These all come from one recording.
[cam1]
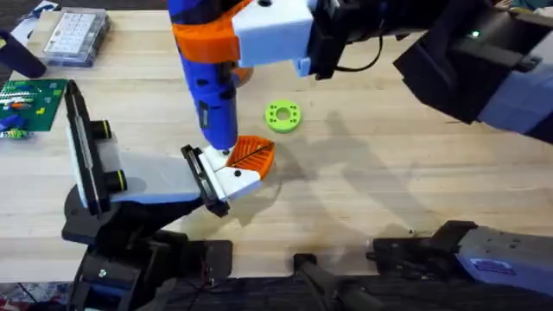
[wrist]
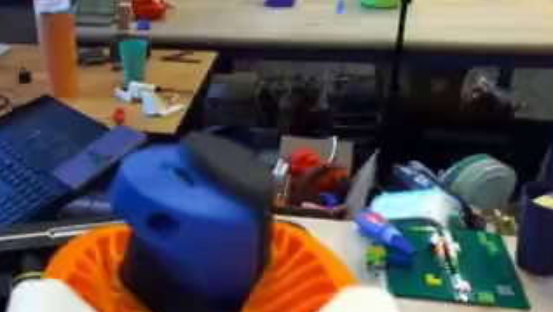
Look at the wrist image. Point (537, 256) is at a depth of 90cm.
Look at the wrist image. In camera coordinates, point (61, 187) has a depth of 103cm.
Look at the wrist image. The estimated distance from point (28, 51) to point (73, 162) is 113cm.
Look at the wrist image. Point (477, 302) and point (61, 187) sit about 65cm from each other.
